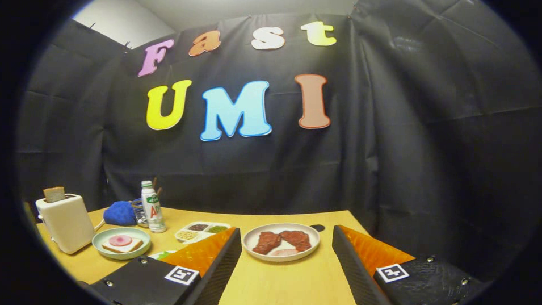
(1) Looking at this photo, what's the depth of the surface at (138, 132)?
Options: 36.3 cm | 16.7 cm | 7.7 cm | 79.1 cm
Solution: 79.1 cm
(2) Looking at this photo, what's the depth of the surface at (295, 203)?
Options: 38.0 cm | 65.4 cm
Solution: 65.4 cm
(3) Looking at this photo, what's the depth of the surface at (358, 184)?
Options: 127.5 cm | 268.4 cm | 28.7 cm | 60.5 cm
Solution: 60.5 cm
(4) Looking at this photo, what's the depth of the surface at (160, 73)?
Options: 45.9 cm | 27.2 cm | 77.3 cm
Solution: 77.3 cm
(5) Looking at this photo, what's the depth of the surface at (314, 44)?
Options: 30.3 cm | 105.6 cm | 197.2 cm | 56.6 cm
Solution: 56.6 cm
